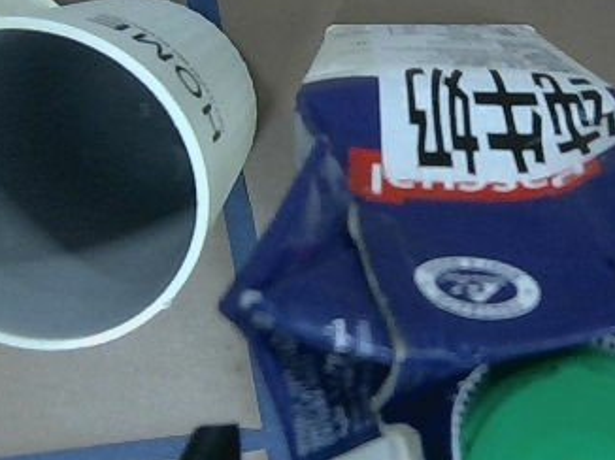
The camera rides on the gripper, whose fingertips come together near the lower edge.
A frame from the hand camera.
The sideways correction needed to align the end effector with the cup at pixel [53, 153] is 13 centimeters to the left.
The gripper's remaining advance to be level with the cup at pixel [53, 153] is 14 centimeters.
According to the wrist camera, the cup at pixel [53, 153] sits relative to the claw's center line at 3 centimeters up.
